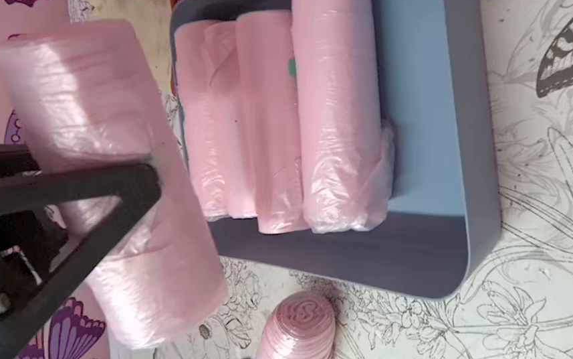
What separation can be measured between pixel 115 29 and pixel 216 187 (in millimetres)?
179

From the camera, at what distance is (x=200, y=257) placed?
0.218 m

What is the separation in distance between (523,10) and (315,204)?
0.143 meters

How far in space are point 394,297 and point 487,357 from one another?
0.226 feet

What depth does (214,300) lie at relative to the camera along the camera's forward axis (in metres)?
0.225

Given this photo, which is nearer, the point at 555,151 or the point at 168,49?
the point at 555,151

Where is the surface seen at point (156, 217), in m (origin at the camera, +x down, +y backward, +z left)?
(0.013, -0.203, 0.048)

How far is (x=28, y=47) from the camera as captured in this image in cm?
18.2

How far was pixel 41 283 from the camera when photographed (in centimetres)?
19.1

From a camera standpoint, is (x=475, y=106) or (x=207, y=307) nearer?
(x=475, y=106)

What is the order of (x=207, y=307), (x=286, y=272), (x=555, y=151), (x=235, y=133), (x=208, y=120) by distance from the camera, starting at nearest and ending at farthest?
(x=555, y=151), (x=207, y=307), (x=235, y=133), (x=208, y=120), (x=286, y=272)

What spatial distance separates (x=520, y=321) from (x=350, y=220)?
10.0cm

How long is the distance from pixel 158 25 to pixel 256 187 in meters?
0.255

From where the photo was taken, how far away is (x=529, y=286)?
0.674 feet

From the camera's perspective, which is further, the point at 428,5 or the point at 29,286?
the point at 428,5

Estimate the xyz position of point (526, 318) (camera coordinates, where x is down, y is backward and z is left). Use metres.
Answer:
(0.066, -0.210, -0.119)

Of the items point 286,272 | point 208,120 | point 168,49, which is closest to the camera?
point 208,120

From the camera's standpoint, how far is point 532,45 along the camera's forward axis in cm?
18.4

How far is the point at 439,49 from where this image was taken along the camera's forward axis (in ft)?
0.738

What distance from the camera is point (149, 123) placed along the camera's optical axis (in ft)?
0.645

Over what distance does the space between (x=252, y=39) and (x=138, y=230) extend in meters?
0.135

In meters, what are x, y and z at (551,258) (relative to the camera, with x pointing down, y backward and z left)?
(0.036, -0.193, -0.125)

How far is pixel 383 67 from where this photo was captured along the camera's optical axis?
0.260 metres
